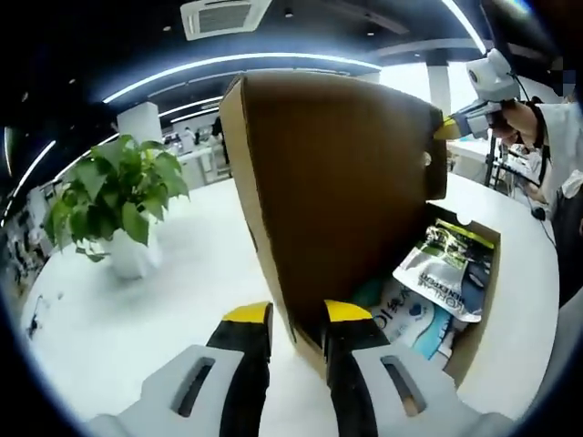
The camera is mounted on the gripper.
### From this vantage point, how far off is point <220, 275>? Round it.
32 cm

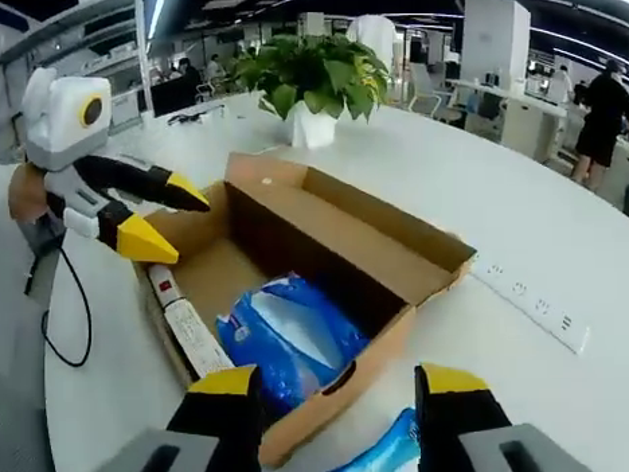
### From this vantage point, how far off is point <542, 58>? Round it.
347 cm

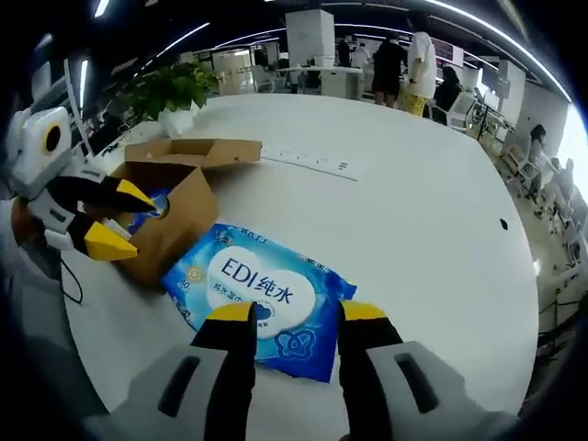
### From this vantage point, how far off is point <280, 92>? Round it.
257 cm

